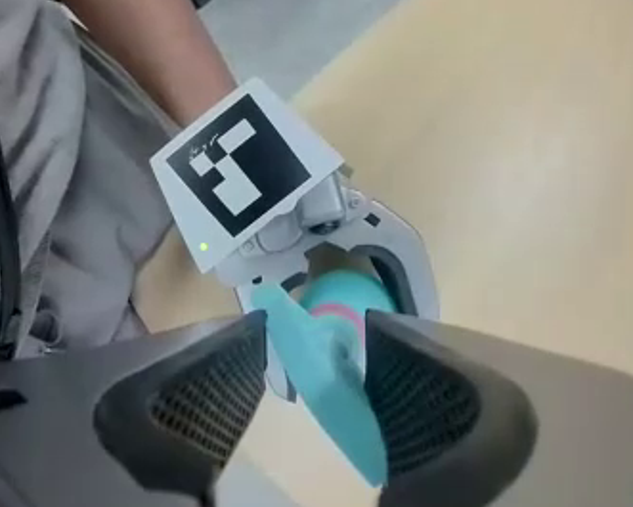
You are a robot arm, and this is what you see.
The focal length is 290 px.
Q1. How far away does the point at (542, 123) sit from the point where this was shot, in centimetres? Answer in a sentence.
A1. The z-distance from the camera to the point at (542, 123) is 25.9cm.

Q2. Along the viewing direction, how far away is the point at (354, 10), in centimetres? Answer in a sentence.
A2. The distance from the camera to the point at (354, 10) is 114.2cm.

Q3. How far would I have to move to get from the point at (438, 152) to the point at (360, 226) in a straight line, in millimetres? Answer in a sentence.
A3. distance from the point at (438, 152) to the point at (360, 226) is roughly 171mm

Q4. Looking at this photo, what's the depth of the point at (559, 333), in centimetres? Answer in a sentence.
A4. Relative to the camera, the point at (559, 333) sits at a depth of 24.8cm.

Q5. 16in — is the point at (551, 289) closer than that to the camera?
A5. Yes

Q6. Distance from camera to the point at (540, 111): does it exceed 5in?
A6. Yes

